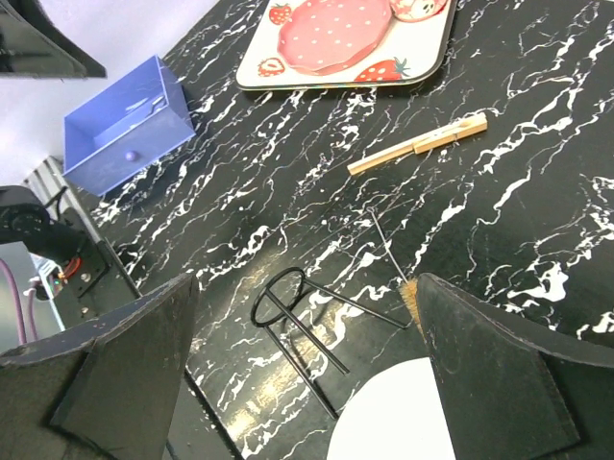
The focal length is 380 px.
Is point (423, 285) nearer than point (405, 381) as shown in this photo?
Yes

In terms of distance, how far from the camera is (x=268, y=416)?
412 mm

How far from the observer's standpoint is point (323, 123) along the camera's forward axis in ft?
1.846

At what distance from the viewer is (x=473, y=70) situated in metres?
0.499

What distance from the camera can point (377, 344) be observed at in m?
0.400

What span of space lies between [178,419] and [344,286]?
257 mm

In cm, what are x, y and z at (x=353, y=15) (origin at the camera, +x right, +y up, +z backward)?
(7.6, 35.3, -61.7)

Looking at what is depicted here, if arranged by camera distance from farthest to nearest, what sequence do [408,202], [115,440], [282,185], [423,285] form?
[282,185] → [408,202] → [423,285] → [115,440]

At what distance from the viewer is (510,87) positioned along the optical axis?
0.467m

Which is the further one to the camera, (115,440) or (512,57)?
(512,57)

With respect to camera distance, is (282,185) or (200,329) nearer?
(200,329)

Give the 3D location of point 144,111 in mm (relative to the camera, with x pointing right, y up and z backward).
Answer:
(-323, 235, -749)

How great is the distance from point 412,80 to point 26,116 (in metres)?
0.758

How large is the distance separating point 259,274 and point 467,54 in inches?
16.27

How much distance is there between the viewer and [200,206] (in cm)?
58.7

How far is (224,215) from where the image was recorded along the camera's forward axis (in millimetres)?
561

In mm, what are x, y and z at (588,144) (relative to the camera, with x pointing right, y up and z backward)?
(306, 93, -402)

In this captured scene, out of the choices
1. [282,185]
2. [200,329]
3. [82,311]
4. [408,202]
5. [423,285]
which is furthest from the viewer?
[82,311]

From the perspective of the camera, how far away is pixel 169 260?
0.565 meters

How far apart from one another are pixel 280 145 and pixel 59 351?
526 mm

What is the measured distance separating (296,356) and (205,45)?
2.172ft

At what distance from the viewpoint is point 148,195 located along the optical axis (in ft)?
2.125

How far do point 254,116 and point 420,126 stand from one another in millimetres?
277
